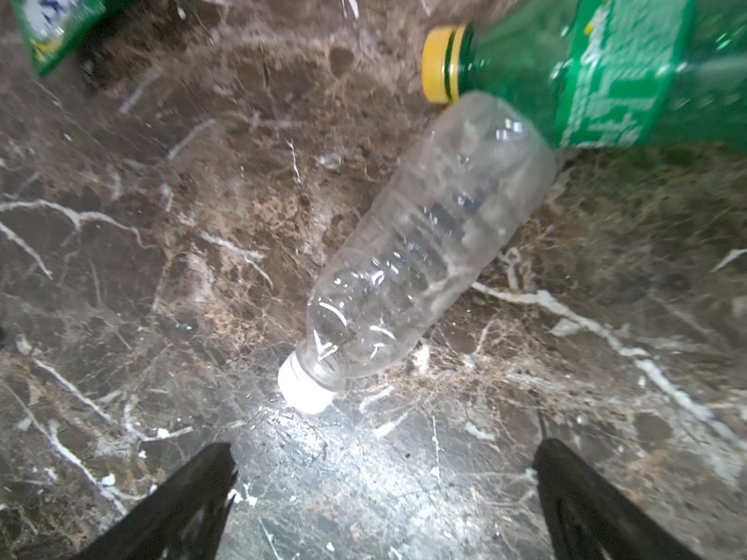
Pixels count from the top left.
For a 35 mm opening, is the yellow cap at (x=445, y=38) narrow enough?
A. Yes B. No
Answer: A
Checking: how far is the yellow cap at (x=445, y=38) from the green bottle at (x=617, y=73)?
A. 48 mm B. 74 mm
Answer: B
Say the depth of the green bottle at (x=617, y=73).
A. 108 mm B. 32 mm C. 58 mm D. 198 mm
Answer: A
